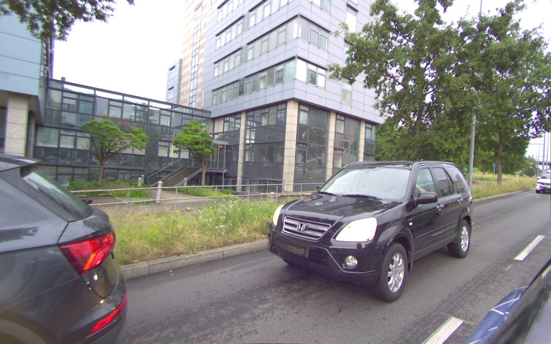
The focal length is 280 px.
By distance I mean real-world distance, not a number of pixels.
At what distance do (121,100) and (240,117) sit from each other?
12.1 meters

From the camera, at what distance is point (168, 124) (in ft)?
107

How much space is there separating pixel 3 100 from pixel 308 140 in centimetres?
2043

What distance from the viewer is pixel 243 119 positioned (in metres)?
30.0

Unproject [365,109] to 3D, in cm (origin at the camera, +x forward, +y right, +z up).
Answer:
(2952, 972, 590)

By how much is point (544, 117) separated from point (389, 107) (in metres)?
15.4

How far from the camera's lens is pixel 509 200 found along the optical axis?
14607 millimetres

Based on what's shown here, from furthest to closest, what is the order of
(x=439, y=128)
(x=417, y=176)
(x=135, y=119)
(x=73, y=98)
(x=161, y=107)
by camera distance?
(x=135, y=119)
(x=161, y=107)
(x=73, y=98)
(x=439, y=128)
(x=417, y=176)

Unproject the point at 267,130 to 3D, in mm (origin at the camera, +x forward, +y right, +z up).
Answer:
(26973, -450, 3536)

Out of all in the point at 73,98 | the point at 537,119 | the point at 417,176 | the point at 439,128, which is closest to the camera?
the point at 417,176

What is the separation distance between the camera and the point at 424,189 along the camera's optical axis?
4375 mm

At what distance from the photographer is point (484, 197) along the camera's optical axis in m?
14.8

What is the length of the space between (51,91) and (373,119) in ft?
102

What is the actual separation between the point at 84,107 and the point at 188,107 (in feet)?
37.6

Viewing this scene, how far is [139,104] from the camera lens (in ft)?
99.1

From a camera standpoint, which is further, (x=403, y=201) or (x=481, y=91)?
(x=481, y=91)

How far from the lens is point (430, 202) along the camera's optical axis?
386 cm

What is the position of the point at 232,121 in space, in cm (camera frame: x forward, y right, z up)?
(3430, -478, 549)

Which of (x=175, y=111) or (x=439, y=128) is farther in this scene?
(x=175, y=111)

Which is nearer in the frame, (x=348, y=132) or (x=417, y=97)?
(x=417, y=97)

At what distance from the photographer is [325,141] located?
88.2 feet

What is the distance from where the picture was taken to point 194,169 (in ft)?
99.5

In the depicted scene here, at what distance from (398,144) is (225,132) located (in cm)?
2348
